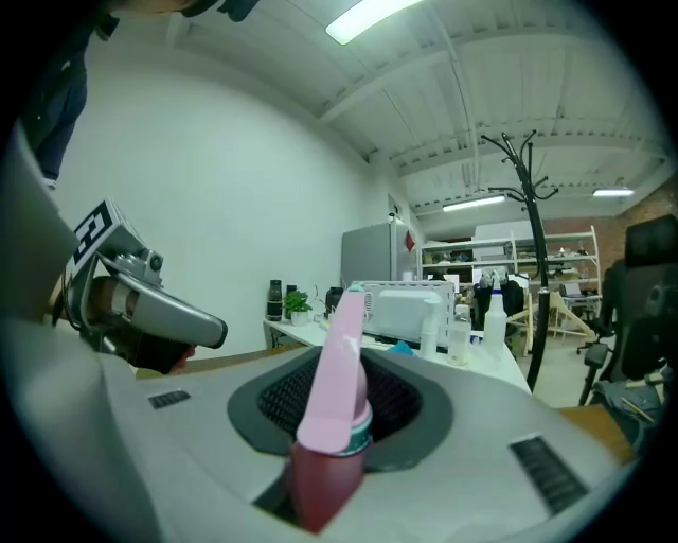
[request] Could you estimate how far pixel (x=353, y=150) is from the camera in metres? Number only.
[reply] 1.71
[request] Is the camera closer to pixel (x=373, y=209) than to pixel (x=319, y=249)? Write 1 for yes and 0 for no.
[reply] 0
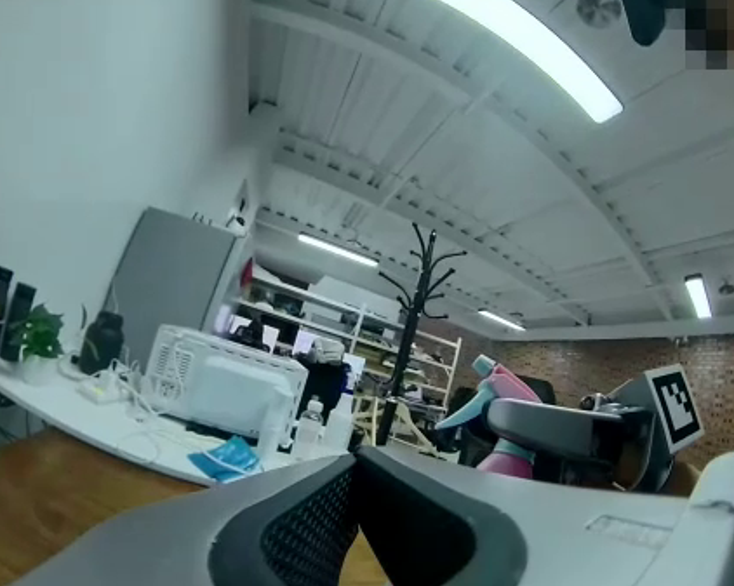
[request] Could you estimate how far the bottle at (x=512, y=386) is from the camera in metres? Number only.
[reply] 0.18
[request] Is the camera closer to pixel (x=581, y=214) than to pixel (x=131, y=402)? Write 1 for yes and 0 for no.
[reply] 0
